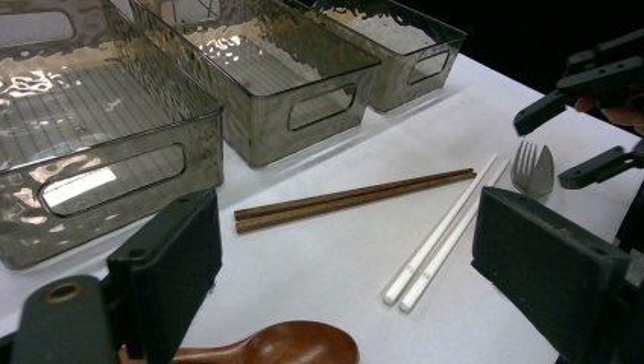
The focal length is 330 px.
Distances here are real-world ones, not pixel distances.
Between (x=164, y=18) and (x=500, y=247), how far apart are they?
458 mm

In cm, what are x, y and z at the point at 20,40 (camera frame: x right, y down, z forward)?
(-30.8, -14.6, 33.6)

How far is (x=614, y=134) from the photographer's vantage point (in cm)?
47.0

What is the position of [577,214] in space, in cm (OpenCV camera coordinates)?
(26.1, 3.3, 33.3)

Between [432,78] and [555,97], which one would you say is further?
[432,78]

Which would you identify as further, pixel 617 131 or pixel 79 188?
pixel 617 131

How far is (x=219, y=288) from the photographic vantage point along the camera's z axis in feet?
0.72

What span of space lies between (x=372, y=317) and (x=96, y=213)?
0.638ft

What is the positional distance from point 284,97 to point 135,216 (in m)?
0.14

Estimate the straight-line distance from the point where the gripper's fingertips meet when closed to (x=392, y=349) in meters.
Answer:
0.14

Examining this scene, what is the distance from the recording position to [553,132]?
1.455 ft

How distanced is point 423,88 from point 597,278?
1.348ft

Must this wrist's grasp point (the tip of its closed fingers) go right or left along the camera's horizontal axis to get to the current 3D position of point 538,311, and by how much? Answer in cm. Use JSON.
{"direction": "right", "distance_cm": 3.9}

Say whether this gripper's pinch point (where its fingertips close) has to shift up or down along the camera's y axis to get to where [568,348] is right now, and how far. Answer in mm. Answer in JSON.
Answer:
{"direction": "down", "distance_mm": 26}

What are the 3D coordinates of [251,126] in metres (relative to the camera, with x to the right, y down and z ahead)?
(-0.057, -0.046, 0.269)

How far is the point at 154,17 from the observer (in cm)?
33.0

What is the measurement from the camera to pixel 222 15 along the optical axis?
45.7 centimetres

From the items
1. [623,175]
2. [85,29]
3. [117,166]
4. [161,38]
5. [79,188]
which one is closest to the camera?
[79,188]

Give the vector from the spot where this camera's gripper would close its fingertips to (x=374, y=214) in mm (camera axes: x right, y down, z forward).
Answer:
(36, 21, 174)

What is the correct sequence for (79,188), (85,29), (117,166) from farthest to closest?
(85,29)
(117,166)
(79,188)

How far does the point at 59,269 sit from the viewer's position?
20.9cm

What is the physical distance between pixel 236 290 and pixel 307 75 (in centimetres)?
29.4

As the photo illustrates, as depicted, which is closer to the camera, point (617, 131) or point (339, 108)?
point (339, 108)

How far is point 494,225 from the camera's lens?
85 mm

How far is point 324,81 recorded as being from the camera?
285mm

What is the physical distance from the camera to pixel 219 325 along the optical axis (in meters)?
0.20

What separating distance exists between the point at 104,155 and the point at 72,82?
228mm
